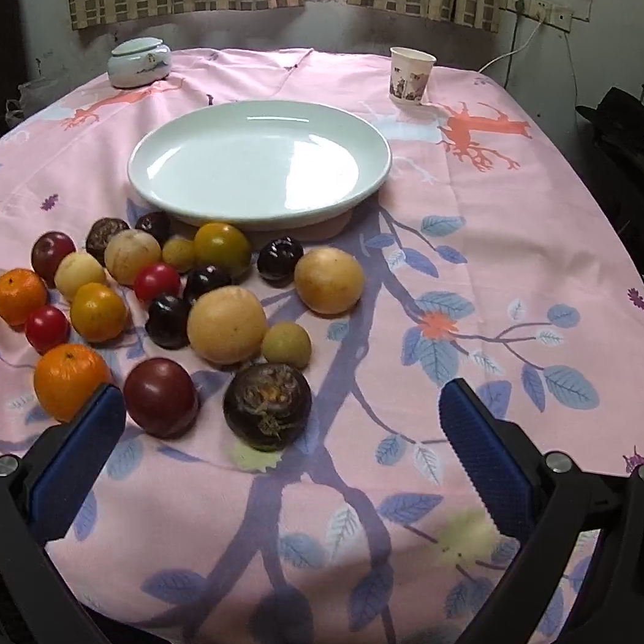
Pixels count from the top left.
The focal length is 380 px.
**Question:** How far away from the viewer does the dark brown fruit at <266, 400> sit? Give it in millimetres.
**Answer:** 176

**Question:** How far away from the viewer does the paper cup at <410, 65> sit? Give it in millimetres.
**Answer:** 471

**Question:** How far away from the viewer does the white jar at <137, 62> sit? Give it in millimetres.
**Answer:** 600

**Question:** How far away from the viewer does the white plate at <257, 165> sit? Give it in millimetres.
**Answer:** 370

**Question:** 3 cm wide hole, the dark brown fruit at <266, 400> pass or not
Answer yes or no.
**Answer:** no

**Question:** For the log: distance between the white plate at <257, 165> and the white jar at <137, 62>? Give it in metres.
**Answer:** 0.454

